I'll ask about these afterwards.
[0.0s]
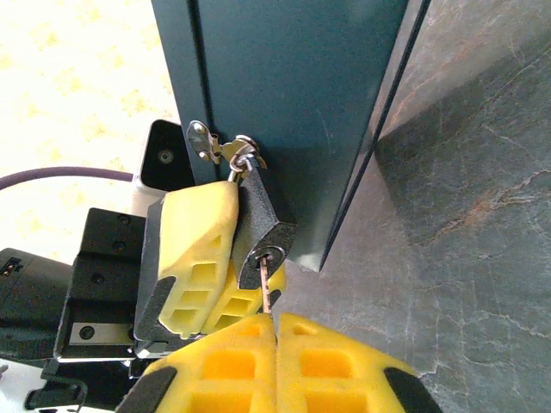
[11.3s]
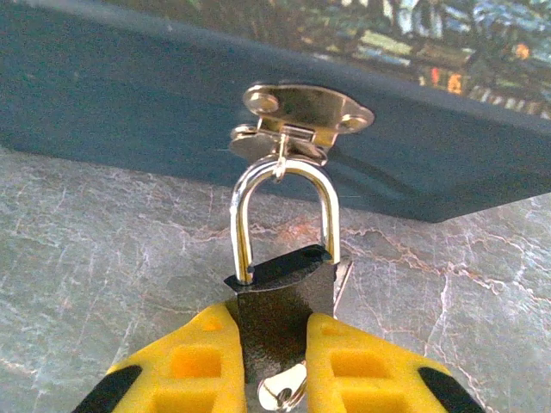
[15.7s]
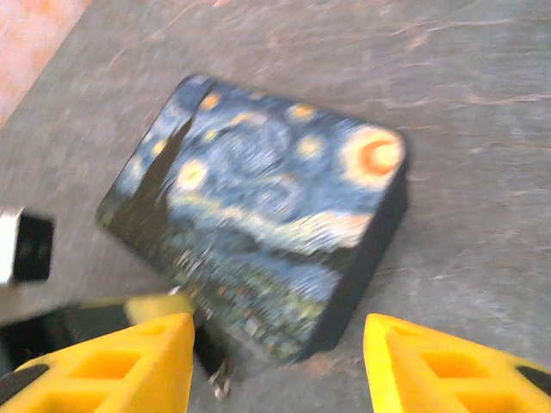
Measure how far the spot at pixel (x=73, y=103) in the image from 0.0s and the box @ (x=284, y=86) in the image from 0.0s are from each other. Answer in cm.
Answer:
70.2 centimeters.
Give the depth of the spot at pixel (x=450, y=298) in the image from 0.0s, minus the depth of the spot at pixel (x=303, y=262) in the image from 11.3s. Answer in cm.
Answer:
6.6 centimeters.
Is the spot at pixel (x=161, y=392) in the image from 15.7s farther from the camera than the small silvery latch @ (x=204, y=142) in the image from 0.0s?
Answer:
Nope.
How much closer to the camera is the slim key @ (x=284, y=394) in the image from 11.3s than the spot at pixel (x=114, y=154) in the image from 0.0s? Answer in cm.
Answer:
58.3 centimeters.
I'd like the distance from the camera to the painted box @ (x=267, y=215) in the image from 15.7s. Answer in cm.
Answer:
17.9 centimeters.
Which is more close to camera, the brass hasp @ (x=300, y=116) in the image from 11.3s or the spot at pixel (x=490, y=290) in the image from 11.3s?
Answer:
The brass hasp @ (x=300, y=116) in the image from 11.3s.
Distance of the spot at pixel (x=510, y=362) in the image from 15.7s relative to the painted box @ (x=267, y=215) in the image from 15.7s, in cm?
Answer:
12.8 centimeters.
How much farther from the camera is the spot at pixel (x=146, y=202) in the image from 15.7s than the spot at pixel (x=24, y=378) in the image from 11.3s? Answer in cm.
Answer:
12.5 centimeters.
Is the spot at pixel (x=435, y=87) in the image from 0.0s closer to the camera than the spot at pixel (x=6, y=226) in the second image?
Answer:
Nope.
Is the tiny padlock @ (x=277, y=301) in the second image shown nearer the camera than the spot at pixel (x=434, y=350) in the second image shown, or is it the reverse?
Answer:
The tiny padlock @ (x=277, y=301) in the second image shown.
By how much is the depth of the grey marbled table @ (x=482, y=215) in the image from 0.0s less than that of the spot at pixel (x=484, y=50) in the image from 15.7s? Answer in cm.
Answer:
9.9 centimeters.
